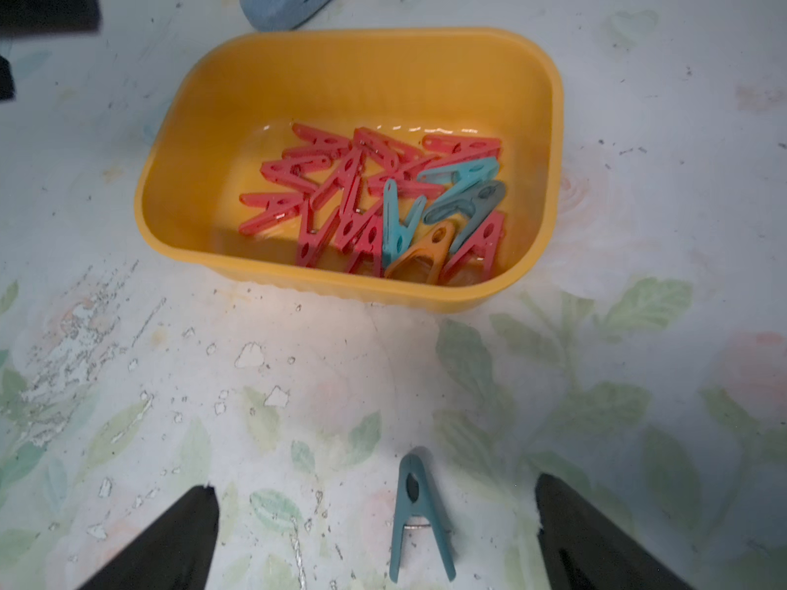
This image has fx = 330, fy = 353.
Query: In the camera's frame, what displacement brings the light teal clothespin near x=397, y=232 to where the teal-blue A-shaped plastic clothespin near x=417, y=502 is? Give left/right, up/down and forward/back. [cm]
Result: Right: 0.6 cm; down: 14.7 cm; back: 4.9 cm
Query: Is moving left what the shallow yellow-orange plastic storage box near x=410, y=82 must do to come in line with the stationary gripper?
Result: Yes
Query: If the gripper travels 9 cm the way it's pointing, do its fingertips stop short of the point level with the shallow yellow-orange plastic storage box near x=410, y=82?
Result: Yes
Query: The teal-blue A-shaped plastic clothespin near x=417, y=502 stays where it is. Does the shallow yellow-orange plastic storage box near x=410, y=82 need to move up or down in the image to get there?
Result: Down
